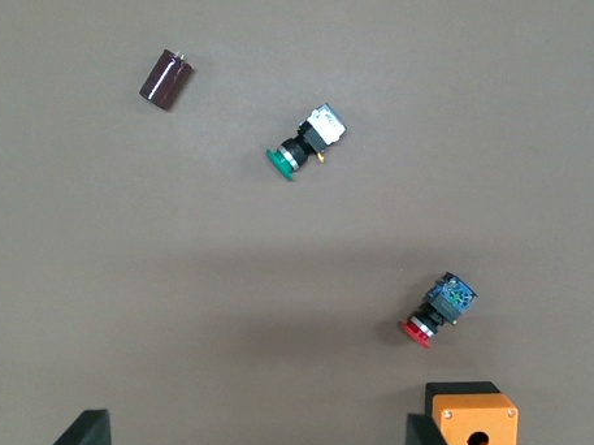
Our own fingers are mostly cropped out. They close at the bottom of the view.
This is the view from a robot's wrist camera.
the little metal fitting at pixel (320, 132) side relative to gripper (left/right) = right
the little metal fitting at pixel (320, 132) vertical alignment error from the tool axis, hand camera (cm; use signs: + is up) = 12.7
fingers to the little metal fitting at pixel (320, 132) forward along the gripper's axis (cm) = 34.3
